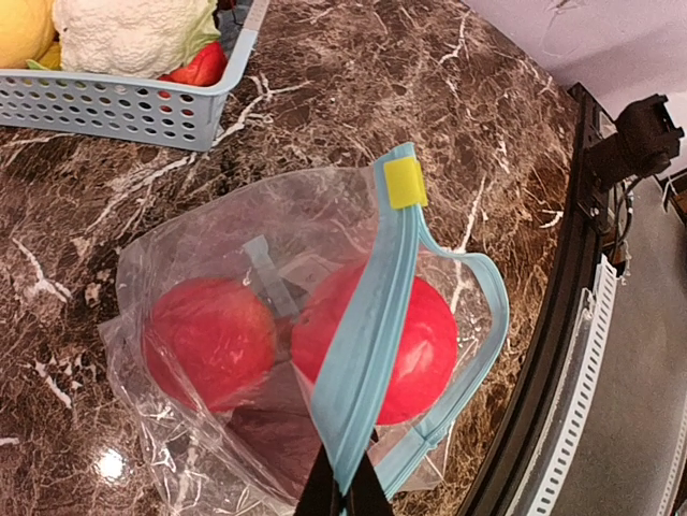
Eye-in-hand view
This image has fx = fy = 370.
camera-nearest of the spot at pixel 544,16 and the spot at pixel 435,221: spot at pixel 435,221
farther from lens, the spot at pixel 145,65 or the spot at pixel 106,277: spot at pixel 106,277
depth to the spot at pixel 291,16 (centimeters): 33
